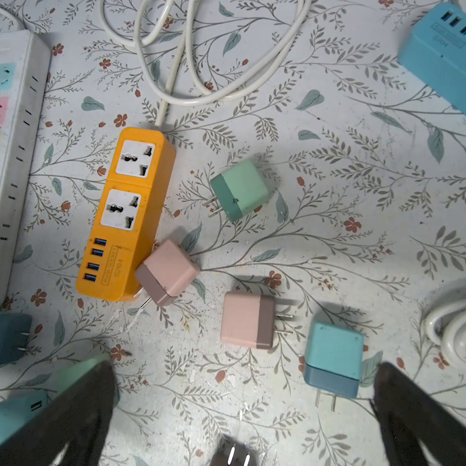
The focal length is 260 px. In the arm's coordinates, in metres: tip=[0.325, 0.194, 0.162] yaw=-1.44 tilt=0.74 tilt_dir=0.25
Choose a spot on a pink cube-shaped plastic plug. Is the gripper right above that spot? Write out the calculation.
Pink cube-shaped plastic plug: at (248, 324)
Going straight down, the gripper lands at: (265, 338)
Gap right in the image ≈ -0.014 m
Gap up in the image ≈ 0.009 m
Image right, in the arm's axes = (cos(yaw), sin(yaw)) = (cos(-1.44), sin(-1.44)) = (0.130, -0.991)
Image up, in the arm's axes = (-sin(yaw), cos(yaw)) = (0.991, 0.130)
Move = gap right · image right + gap up · image up = -0.014 · (0.130, -0.991) + 0.009 · (0.991, 0.130) = (0.007, 0.015) m
New position = tip + move = (0.325, 0.194) + (0.007, 0.015) = (0.332, 0.209) m
Length of the move = √(0.007² + 0.015²) = 0.017 m
Lined up (within 0.02 m)? 0.017 < 0.02, so yes
